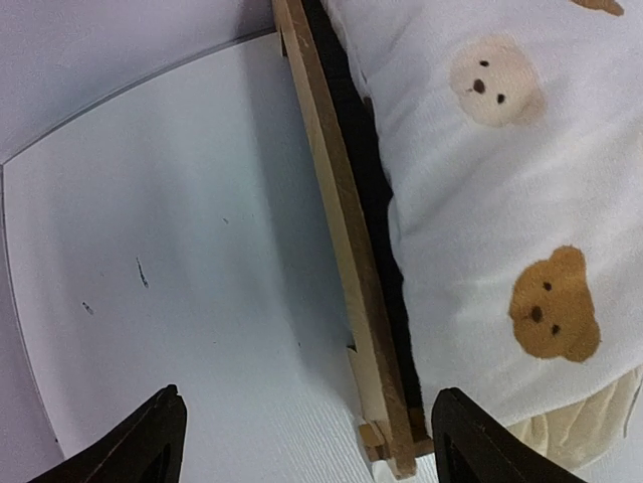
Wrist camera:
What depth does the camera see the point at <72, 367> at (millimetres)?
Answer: 237 mm.
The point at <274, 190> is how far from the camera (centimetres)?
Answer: 27.2 cm.
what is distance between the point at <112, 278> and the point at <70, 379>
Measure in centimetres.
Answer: 10.5 cm.
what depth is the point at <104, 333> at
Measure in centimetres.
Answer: 24.5 cm.
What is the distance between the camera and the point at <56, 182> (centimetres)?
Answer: 27.5 cm.
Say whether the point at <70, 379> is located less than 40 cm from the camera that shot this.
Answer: Yes.
